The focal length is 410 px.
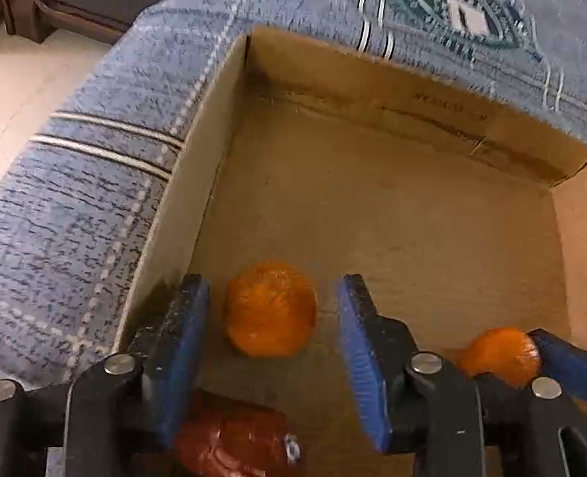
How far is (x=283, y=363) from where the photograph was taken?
0.141 m

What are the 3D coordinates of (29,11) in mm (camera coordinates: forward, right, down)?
(915, -813, -666)

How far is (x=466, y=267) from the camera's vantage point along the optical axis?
174 mm

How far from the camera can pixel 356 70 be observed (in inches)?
6.61

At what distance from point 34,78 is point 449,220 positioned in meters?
1.259

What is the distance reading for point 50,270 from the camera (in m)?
0.127

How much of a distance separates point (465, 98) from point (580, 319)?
131 millimetres

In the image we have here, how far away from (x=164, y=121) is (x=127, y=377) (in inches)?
4.63

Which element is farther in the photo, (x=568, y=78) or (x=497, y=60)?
(x=568, y=78)

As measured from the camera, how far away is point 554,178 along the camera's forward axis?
203 millimetres

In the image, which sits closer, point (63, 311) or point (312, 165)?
point (63, 311)

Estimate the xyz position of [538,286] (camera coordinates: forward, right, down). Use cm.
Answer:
(18.2, 12.4, 2.9)

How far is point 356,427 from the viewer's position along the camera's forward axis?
0.137 meters

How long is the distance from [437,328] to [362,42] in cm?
14.8

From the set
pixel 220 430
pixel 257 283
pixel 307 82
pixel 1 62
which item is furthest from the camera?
pixel 1 62

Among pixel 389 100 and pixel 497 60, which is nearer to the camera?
pixel 389 100

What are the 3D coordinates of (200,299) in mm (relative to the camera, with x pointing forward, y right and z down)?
(112, -26, 17)

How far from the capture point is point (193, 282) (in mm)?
116

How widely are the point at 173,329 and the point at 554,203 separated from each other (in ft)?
0.715

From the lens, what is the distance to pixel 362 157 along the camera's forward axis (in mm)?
183

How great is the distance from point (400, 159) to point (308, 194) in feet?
0.170

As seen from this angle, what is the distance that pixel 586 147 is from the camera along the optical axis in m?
0.180

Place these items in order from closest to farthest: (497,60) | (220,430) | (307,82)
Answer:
1. (220,430)
2. (307,82)
3. (497,60)
